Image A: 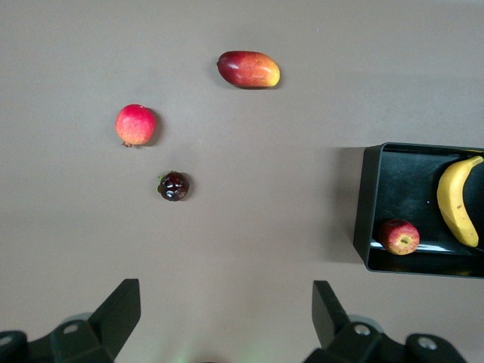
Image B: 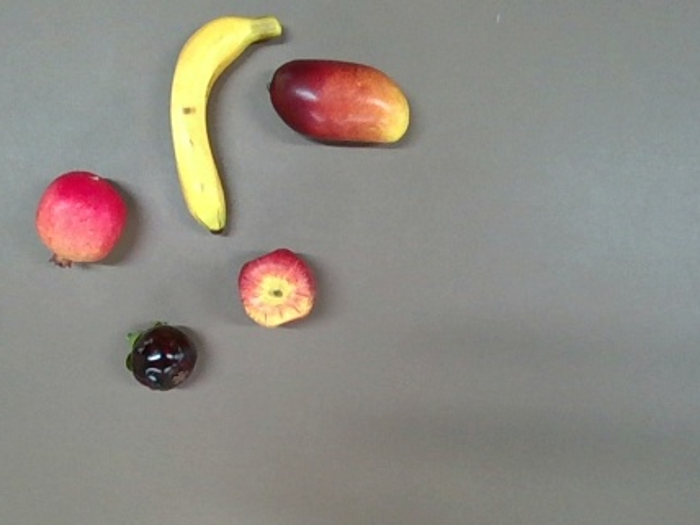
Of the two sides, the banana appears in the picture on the left.
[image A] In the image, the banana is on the right.
